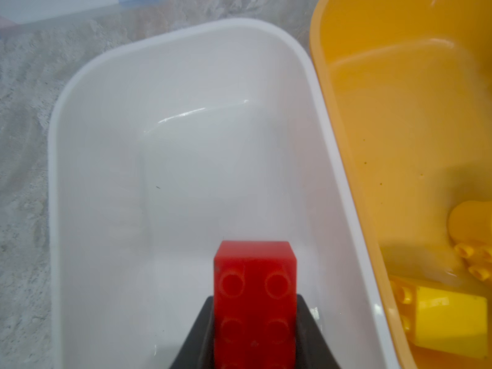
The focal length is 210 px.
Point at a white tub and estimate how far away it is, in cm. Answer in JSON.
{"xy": [194, 156], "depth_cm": 18.2}
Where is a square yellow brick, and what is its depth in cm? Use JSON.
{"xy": [442, 314], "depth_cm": 12.1}
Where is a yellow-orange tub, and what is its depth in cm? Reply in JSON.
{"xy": [434, 73], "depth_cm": 17.7}
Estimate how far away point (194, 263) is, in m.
0.17
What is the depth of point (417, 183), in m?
0.17
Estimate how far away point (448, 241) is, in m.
0.16
